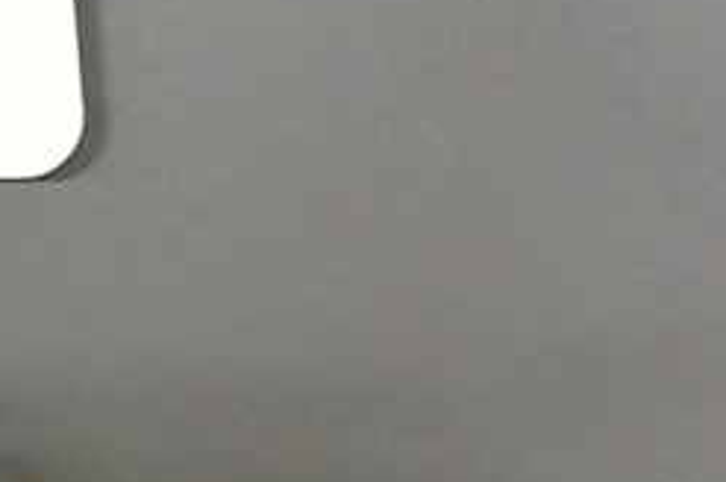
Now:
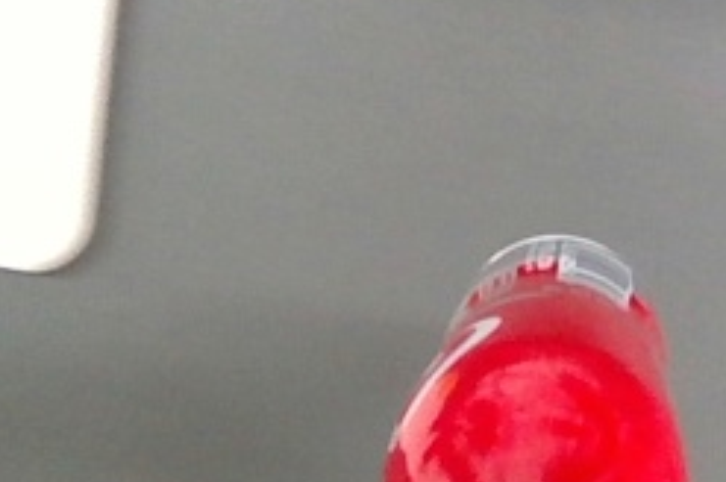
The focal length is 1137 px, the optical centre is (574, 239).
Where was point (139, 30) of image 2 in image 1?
out of view
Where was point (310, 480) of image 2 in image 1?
[354, 338]
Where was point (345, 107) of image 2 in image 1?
out of view
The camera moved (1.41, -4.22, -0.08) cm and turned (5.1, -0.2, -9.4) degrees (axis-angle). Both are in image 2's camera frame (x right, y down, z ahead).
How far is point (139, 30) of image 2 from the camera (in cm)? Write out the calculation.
In image 1: out of view, so can't triangulate
Estimated depth ≈ 60.1 cm
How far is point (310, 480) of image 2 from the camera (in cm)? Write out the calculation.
In image 1: (354, 338)
Lens distortion: small
With the camera's turn undone = (354, 338) rotated by (-5.1, 0.2, 9.4) degrees = (334, 403)
Shift in y = 403 − 480 = -77 px
Pixels from centre = 403 − 239 = 164 px
Depth = (focal length × move down − pixels from centre × move ahead) ÷ shift = (1137 × (-4.22) − 164 × (-0.08)) ÷ (-77) = (-4798.14 − (-13.12)) ÷ (-77) = -4785.02 ÷ (-77) = 62.1 cm
